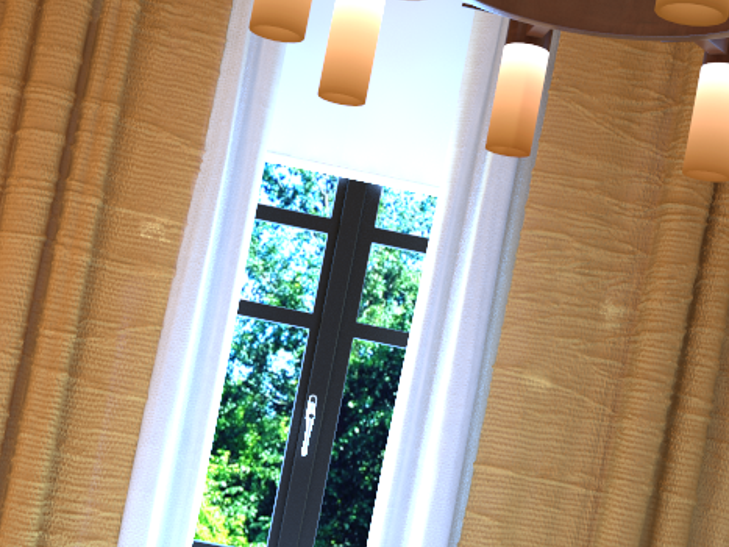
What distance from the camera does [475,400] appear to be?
3.98m

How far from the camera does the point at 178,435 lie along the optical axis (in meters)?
3.83

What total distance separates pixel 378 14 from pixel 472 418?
1.76 meters

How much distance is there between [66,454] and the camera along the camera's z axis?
373cm

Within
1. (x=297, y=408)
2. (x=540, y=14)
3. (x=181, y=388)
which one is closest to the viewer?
(x=540, y=14)

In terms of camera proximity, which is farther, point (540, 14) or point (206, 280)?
point (206, 280)

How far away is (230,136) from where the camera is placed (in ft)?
12.7

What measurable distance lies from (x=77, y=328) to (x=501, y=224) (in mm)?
1226

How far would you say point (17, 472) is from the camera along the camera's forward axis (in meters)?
3.65

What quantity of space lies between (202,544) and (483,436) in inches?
36.8

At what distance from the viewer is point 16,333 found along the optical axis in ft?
12.1

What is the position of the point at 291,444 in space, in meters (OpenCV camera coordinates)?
(-0.22, 0.52, 4.21)

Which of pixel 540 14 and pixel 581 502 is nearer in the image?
pixel 540 14

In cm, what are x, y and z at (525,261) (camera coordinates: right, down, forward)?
(45, -3, 394)

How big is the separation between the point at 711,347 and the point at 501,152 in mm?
1473

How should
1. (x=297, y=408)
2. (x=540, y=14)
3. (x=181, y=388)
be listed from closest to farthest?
(x=540, y=14)
(x=181, y=388)
(x=297, y=408)

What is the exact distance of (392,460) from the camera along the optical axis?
12.8 feet

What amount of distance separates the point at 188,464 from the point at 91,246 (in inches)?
26.2

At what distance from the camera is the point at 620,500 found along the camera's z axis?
12.6 feet

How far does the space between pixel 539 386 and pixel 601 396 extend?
184 millimetres

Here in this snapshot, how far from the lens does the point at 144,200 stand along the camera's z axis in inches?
150

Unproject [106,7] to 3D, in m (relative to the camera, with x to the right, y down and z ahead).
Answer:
(-0.71, -0.73, 3.80)

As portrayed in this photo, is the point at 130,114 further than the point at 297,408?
No
